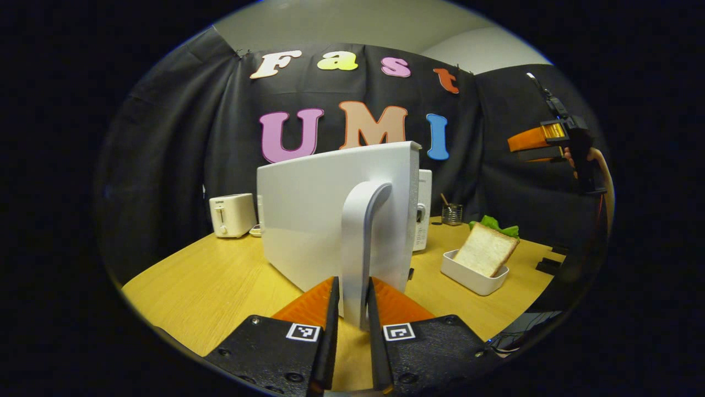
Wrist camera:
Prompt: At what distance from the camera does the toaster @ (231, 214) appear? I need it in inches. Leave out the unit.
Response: 19.5

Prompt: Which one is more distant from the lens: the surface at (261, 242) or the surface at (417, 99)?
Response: surface at (417, 99)

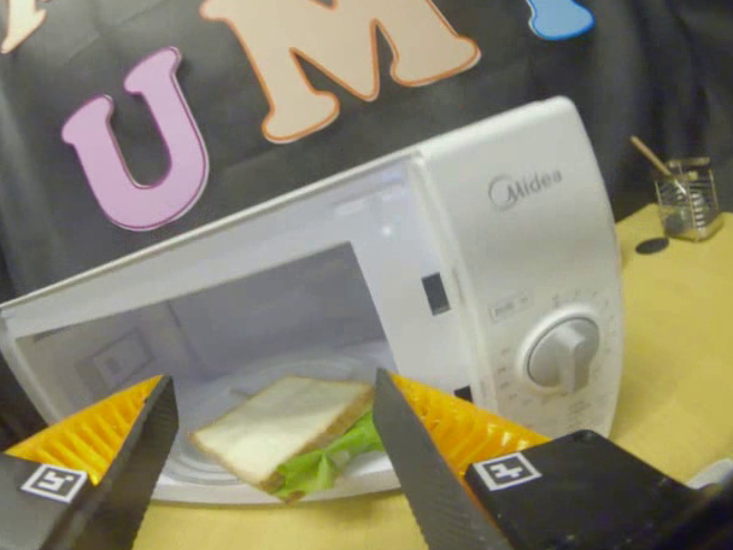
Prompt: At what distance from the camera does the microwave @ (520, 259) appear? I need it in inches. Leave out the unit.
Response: 6.1

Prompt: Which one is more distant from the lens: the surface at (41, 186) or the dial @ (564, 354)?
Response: surface at (41, 186)

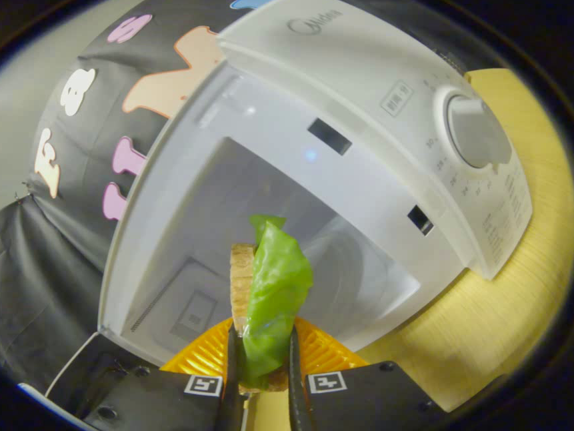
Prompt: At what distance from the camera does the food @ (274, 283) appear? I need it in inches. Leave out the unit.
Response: 4.1

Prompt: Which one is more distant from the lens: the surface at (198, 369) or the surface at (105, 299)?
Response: surface at (105, 299)

